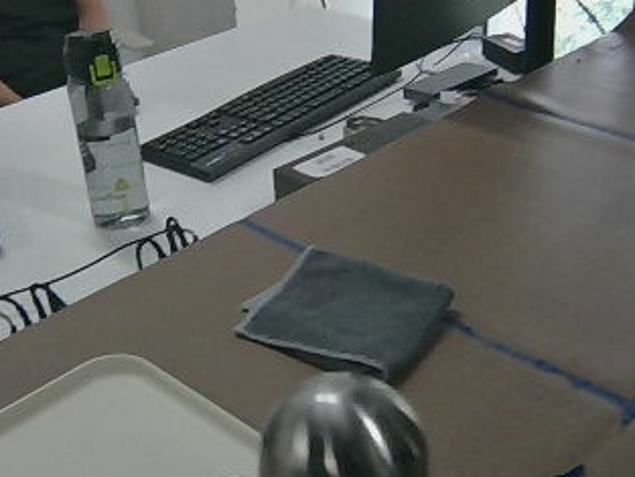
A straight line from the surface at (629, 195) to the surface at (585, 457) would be 486 millimeters long.
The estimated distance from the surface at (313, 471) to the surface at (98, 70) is 1078 millimeters.
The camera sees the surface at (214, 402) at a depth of 745 millimeters.
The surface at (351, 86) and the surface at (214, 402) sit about 966 millimeters from each other.
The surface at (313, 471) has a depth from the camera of 135 millimeters.
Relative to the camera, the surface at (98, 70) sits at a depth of 1150 millimeters.
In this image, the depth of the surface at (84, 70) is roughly 1147 millimeters.
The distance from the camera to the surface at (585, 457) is 687 millimeters.
